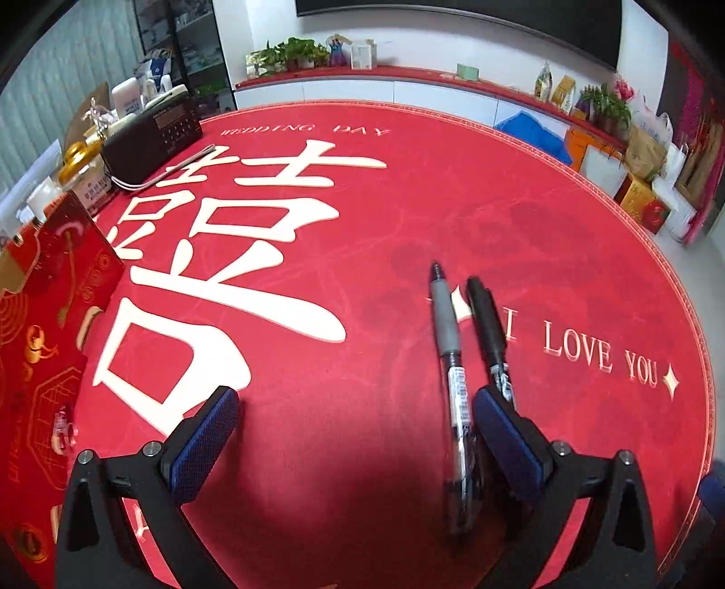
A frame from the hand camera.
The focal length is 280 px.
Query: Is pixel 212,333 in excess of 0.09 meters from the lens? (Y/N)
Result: Y
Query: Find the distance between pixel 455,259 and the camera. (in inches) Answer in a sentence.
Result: From the viewpoint of this photo, pixel 455,259 is 6.2 inches away.
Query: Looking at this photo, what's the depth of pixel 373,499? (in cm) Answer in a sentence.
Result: The camera is separated from pixel 373,499 by 9.4 centimeters.
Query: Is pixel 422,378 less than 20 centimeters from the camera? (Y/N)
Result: Y
